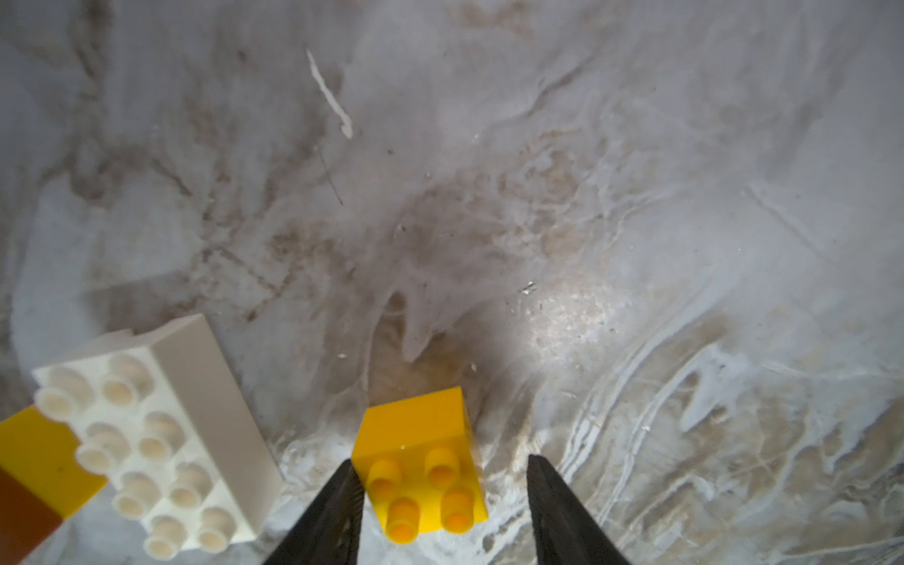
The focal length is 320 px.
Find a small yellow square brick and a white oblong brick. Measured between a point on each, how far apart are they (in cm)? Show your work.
Small yellow square brick: pixel (420, 470), depth ≈ 8.8 cm
White oblong brick: pixel (161, 440), depth ≈ 8.2 cm
Offset in the image plane ≈ 6.7 cm
Depth offset = 8.8 − 8.2 = 0.6 cm
Total distance = √(offset in the image plane² + depth offset²) = √(6.7² + 0.6²) = 6.7 cm
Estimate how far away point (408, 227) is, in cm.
8.6
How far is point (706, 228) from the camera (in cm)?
8.6
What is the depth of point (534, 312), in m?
0.09
